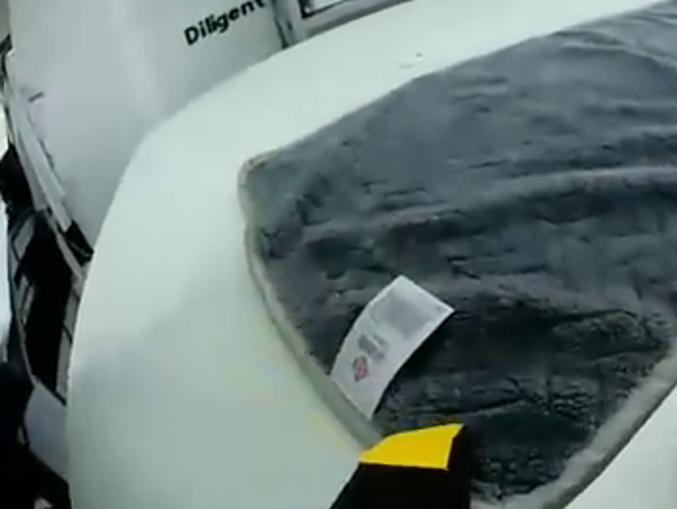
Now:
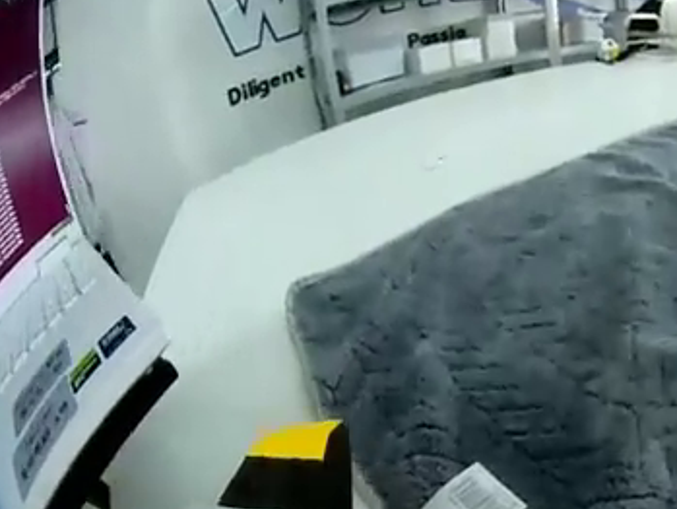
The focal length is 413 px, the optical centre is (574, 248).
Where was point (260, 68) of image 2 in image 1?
[218, 3]
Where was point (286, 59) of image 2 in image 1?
out of view
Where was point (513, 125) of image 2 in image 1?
[493, 20]
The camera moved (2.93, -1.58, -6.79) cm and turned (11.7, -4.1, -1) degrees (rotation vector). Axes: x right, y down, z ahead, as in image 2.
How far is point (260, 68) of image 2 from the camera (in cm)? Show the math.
Match in image 1: (218, 3)
Lens distortion: too large to triangulate
Depth ≈ 177.8 cm
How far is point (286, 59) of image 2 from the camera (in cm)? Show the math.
Match in image 1: out of view, so can't triangulate
Depth ≈ 187.8 cm
